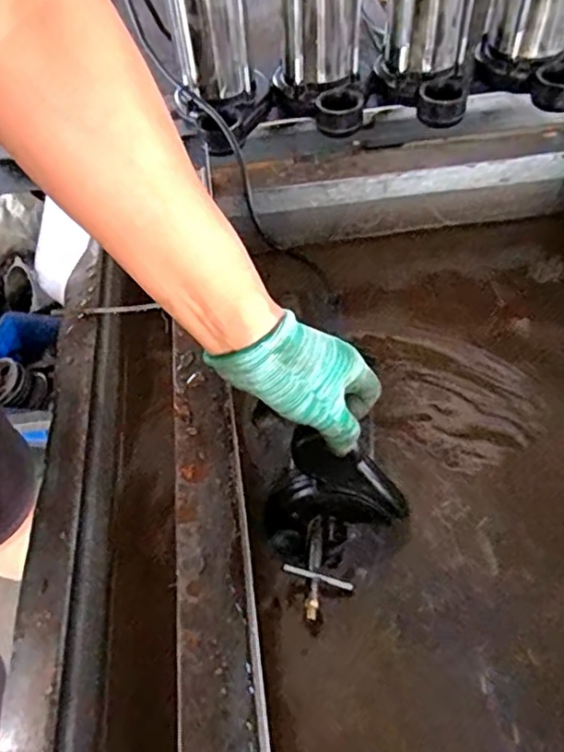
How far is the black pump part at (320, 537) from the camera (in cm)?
49.4
